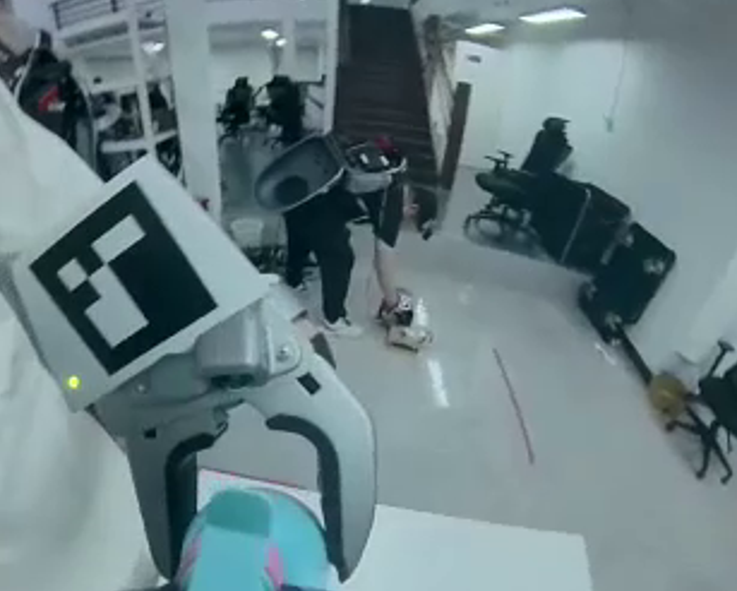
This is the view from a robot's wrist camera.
[INFO] more distant of the surface at column 558, row 498 / the surface at column 66, row 344: the surface at column 558, row 498
[INFO] camera distance difference the surface at column 438, row 313 vs the surface at column 159, row 527: 9 feet
[INFO] the surface at column 354, row 327 depth estimate: 8 feet
[INFO] the surface at column 212, row 207 compared to the surface at column 142, row 479, nearer: the surface at column 142, row 479
